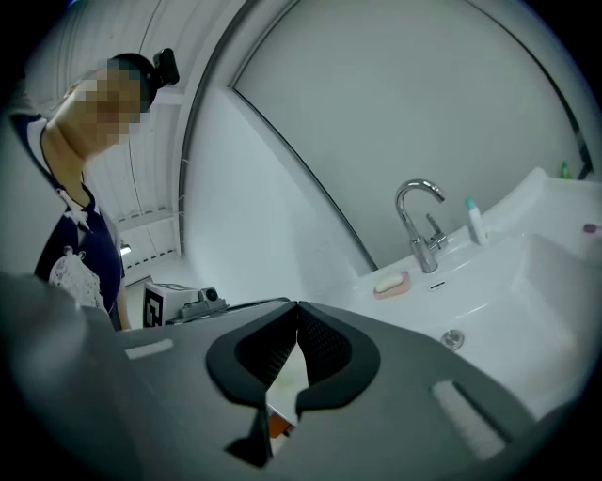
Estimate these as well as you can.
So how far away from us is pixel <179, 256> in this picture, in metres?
3.220

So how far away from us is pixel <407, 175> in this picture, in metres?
0.479

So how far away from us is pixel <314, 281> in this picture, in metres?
0.711

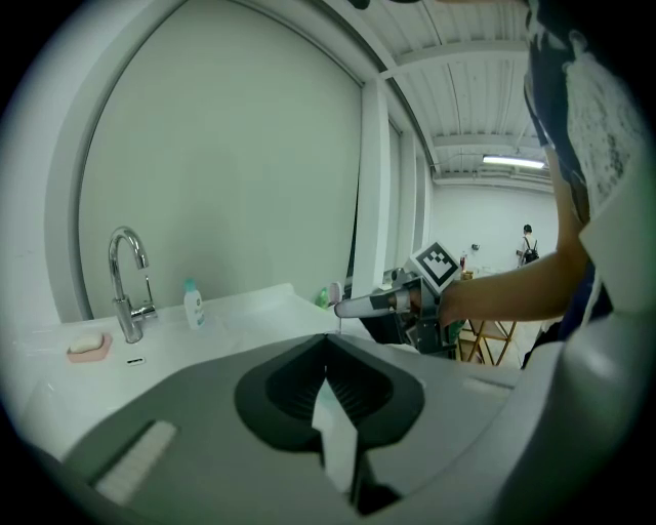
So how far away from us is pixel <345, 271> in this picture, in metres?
1.295

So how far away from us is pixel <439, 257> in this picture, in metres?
0.193

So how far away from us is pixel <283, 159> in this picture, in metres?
0.694

